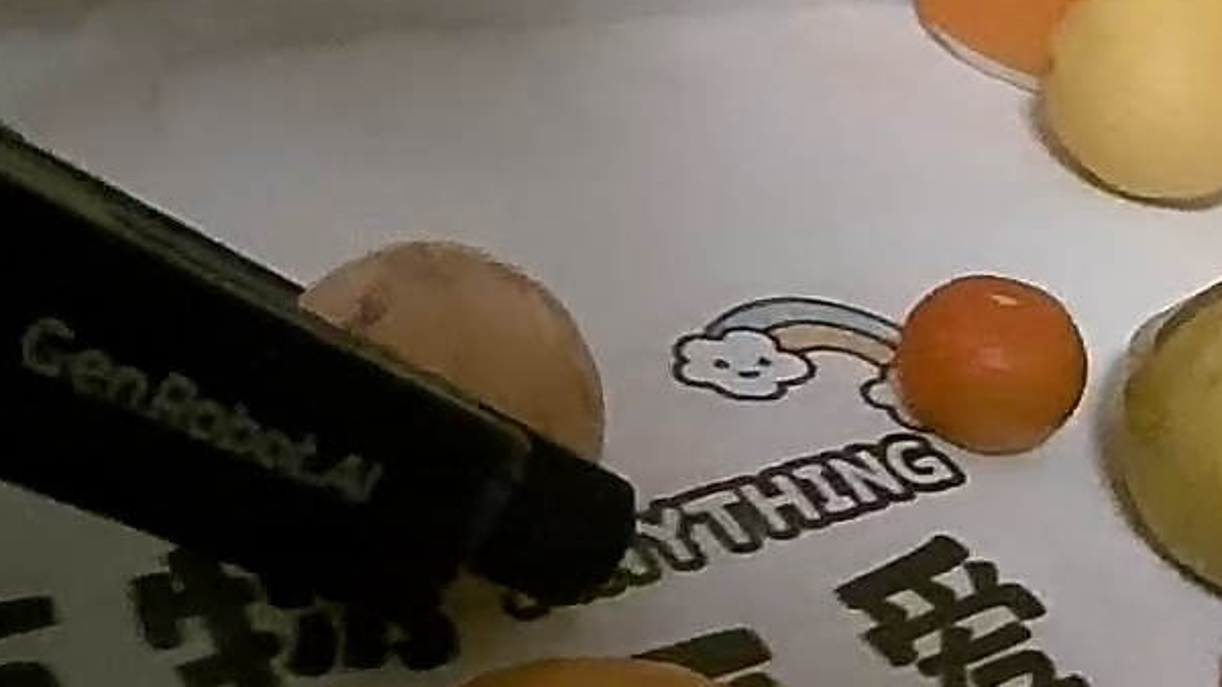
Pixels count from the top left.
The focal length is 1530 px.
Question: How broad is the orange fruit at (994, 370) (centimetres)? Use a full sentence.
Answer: From the image, the width of the orange fruit at (994, 370) is estimated at 3.3 cm.

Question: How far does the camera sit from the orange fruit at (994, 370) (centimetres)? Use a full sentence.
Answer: The orange fruit at (994, 370) sits 24.9 cm from the camera.

